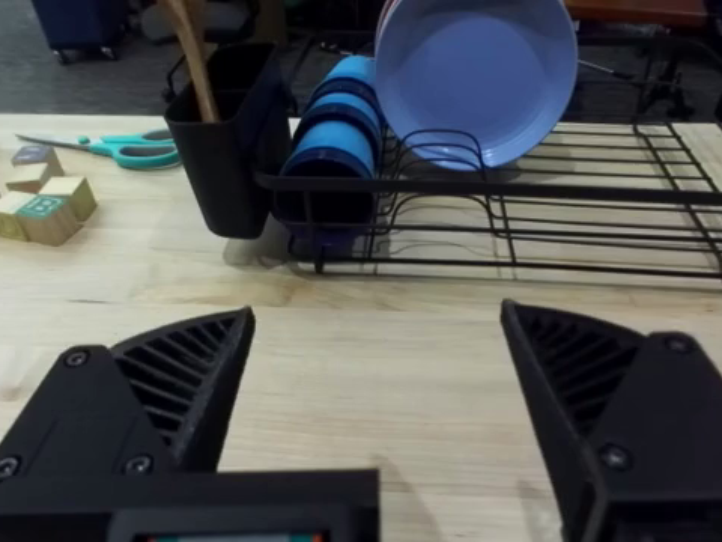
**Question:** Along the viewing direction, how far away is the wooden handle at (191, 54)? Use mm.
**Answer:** 386 millimetres

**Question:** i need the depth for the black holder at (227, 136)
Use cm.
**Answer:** 35.4 centimetres

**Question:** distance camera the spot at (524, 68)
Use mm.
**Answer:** 486 millimetres

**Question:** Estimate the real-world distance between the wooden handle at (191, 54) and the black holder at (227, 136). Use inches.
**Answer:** 3.1 inches

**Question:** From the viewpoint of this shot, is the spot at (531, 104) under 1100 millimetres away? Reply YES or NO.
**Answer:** YES

